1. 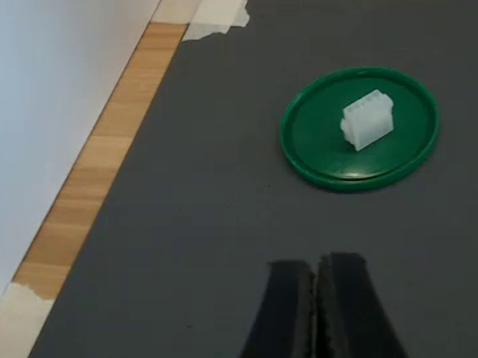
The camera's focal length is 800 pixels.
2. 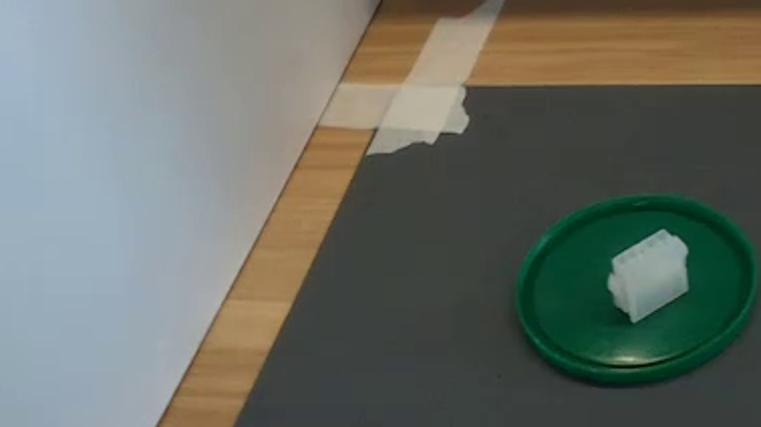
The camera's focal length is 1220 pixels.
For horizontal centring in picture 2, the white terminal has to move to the left.
